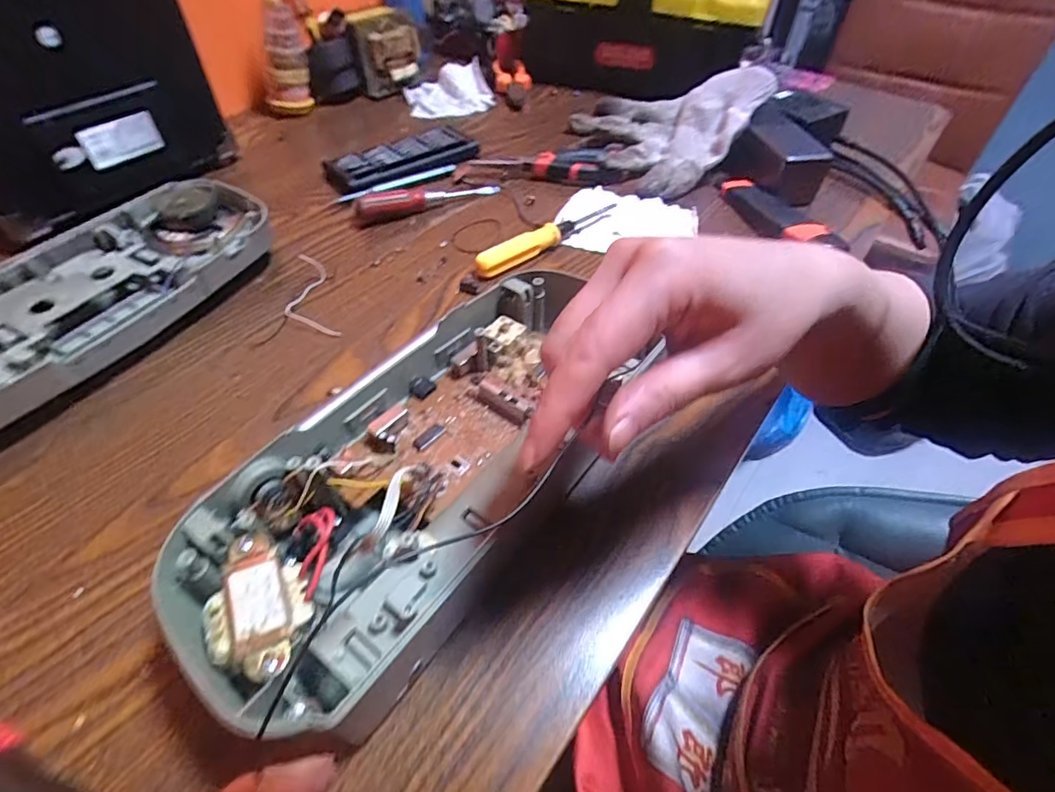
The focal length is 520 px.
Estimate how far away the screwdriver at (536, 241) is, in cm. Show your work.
Opposite edges: (474, 271), (616, 203)
True span parallel to the image plane ≈ 14.3 cm
Span in the image = √((616 - 474)² + (271 - 203)²) = 157 px
Depth = focal length · true span / span in the image = 520 · 14.3 / 157 = 47.4 cm
